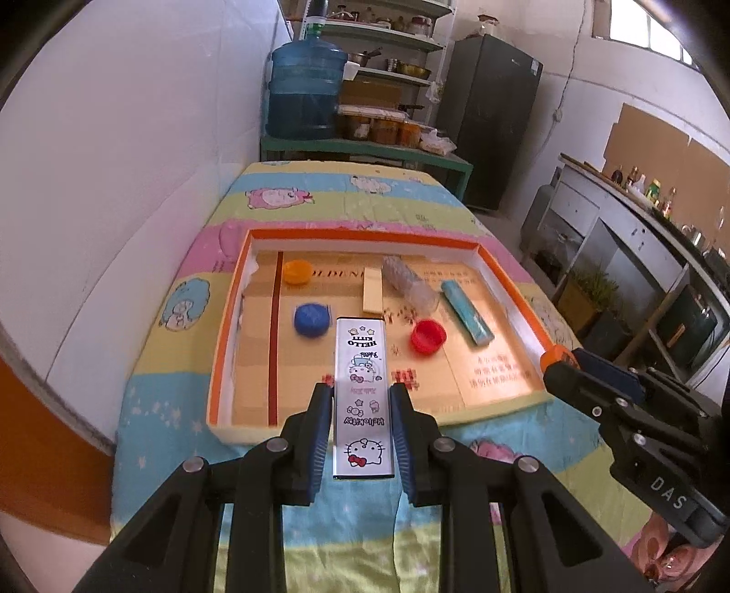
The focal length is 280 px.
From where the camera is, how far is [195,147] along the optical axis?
11.26 inches

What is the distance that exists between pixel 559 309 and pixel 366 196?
1.243 meters

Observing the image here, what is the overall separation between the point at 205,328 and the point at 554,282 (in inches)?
62.62

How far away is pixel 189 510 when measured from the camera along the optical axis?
0.153ft

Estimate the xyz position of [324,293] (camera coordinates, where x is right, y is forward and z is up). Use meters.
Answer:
(-0.036, 0.270, 0.024)

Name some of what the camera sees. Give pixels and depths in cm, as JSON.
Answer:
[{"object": "teal box", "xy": [466, 311], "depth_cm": 27.3}, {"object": "small orange cap", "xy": [297, 272], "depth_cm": 27.5}, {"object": "orange-rimmed tray", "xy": [365, 237], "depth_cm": 32.4}, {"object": "dark fridge", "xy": [493, 114], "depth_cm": 146.9}, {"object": "red cap", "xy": [428, 336], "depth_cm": 25.0}, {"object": "white wall", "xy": [137, 183], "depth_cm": 17.3}]

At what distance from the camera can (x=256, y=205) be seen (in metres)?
0.414

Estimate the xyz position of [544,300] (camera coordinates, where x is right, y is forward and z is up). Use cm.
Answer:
(26.9, 35.0, 2.6)

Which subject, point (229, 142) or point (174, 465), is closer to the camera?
point (174, 465)

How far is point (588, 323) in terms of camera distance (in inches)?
39.82

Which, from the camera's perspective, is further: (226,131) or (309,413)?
(226,131)

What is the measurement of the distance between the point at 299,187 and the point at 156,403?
0.451m

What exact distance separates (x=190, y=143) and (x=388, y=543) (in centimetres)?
46.6

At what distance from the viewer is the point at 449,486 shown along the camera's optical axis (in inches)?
2.47

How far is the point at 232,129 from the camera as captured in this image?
17.47 inches

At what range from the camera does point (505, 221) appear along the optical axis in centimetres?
204.4

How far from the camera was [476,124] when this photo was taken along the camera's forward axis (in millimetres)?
1535

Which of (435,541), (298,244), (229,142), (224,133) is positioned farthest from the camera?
(229,142)
